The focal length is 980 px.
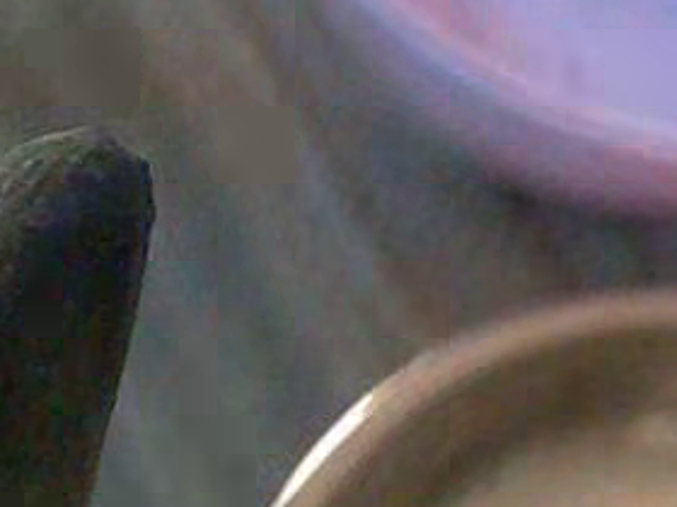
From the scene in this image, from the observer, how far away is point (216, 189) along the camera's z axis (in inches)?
8.01

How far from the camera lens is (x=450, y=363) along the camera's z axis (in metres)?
0.15

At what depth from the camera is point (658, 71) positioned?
20.8 cm

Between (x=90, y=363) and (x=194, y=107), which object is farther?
(x=194, y=107)

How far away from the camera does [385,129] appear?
0.21 m

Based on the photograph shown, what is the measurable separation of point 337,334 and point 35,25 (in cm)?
10.0

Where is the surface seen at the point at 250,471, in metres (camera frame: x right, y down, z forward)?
(-0.015, 0.037, 0.178)

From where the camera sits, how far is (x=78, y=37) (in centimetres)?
22.0

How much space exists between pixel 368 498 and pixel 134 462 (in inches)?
1.87

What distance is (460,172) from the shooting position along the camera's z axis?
0.21m

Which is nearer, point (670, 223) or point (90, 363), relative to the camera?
point (90, 363)

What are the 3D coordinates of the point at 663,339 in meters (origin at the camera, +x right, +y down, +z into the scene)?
(0.053, 0.014, 0.157)

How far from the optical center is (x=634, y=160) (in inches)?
5.87

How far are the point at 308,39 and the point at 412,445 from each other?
0.10 metres

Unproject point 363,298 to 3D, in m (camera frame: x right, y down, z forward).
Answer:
(0.005, 0.008, 0.193)

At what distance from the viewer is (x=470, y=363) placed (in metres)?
0.15

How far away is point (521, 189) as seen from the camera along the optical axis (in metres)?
0.20

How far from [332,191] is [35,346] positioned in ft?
0.43

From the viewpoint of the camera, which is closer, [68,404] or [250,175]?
[68,404]

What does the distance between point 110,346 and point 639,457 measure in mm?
103

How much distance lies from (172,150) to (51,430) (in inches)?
5.27
